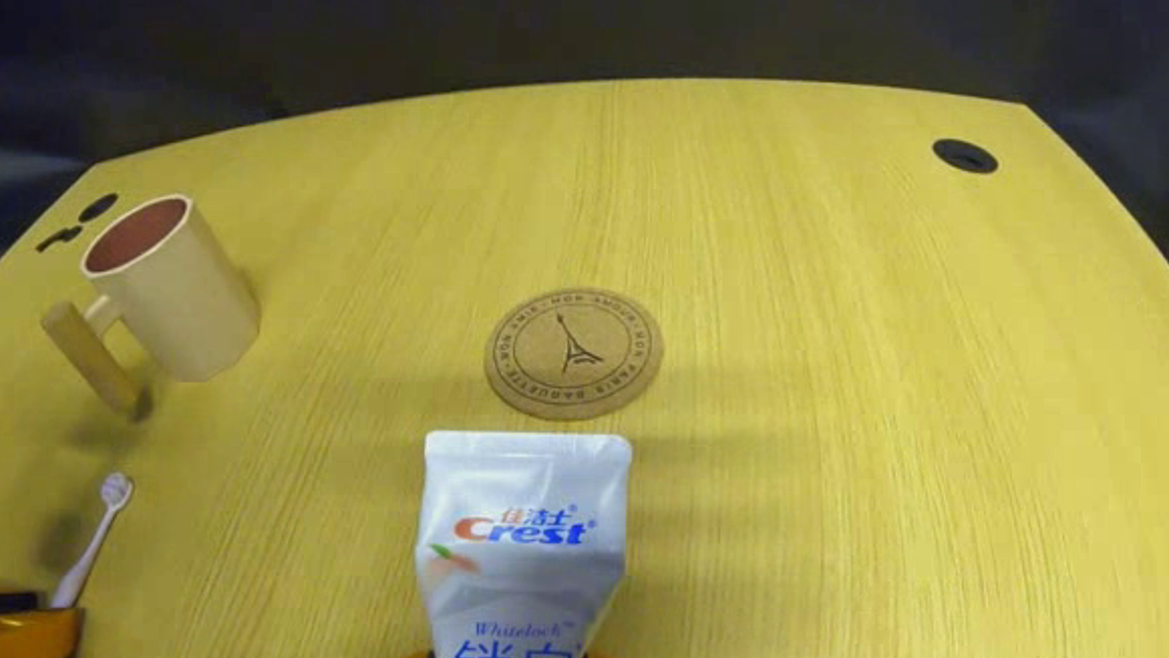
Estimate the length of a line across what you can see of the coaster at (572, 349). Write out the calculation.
Physical size: about 9.3 cm
Edges: (487, 354), (660, 354)
Size in the image = 660 - 487 = 173 px
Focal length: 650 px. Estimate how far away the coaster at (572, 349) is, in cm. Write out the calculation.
Distance = focal length * physical size / size in the image = 650 * 9.3 / 173 = 34.9 cm
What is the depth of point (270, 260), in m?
0.460
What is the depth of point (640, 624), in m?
0.237
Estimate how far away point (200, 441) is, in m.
0.347
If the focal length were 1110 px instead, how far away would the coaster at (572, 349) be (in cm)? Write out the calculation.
Distance = focal length * physical size / size in the image = 1110 * 9.3 / 173 = 59.7 cm
